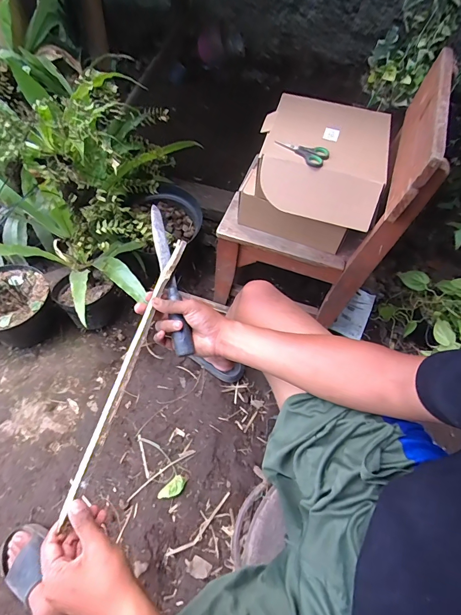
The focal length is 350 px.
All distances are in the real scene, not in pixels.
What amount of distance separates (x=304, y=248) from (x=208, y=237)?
52.6cm

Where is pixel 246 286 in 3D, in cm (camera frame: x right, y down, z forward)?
(2.8, -3.6, 61.1)

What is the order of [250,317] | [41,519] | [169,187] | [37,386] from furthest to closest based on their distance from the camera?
[169,187] → [37,386] → [41,519] → [250,317]

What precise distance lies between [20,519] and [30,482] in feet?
0.259

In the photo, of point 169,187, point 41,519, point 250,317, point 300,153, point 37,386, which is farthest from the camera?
point 169,187

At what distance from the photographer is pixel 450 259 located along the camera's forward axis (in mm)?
1394

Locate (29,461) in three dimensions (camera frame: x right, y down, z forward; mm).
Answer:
(-514, 391, 893)

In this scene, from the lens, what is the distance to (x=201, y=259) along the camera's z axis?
1.334 meters

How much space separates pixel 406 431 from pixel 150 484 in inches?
26.63

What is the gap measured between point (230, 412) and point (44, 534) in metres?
0.519

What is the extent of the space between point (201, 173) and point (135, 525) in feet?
4.461

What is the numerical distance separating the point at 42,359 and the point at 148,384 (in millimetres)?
328

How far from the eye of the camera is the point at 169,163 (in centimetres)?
127.9

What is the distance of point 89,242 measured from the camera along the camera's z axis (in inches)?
32.31

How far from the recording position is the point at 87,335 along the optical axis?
1100 millimetres

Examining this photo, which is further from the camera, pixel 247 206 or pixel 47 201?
pixel 247 206

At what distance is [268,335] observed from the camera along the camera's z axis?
51.7 cm

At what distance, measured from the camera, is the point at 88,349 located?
3.517 ft

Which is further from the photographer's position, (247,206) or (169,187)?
(169,187)

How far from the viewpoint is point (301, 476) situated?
1.687ft

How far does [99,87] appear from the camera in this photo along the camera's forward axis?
0.725 meters

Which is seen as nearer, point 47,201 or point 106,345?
point 47,201

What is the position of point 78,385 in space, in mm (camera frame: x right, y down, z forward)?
(-437, 225, 1009)
